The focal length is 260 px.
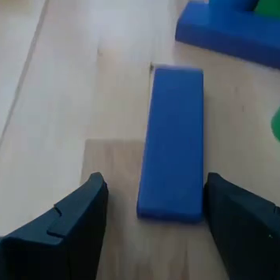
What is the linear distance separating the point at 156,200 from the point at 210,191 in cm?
2.1

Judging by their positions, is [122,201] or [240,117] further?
[240,117]

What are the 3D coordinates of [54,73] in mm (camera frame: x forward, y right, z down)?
(150, -51, -39)

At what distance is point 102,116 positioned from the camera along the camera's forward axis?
133 millimetres

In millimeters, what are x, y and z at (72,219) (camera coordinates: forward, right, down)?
(66, -18, 21)

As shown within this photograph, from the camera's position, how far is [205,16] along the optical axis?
0.499 feet

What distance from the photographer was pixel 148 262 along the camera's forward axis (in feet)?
0.321

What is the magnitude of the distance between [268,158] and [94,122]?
8.6 cm

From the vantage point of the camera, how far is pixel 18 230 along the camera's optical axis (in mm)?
59

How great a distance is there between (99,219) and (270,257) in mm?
51

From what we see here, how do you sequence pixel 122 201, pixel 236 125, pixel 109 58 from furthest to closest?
pixel 109 58
pixel 236 125
pixel 122 201

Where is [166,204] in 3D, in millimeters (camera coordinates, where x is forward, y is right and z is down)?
(95, 10, 24)

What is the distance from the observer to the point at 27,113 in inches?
5.30

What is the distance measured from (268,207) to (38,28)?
0.571 ft

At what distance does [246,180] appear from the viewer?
11.6 cm

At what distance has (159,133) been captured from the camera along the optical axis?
0.364ft

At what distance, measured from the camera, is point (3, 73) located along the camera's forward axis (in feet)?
0.491

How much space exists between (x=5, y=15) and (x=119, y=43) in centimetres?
9.0

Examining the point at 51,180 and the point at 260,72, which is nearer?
the point at 51,180

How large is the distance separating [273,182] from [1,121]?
13.6 centimetres

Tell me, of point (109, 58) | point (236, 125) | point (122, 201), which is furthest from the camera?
point (109, 58)

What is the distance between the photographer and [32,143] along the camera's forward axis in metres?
0.125

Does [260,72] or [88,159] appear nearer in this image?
[88,159]
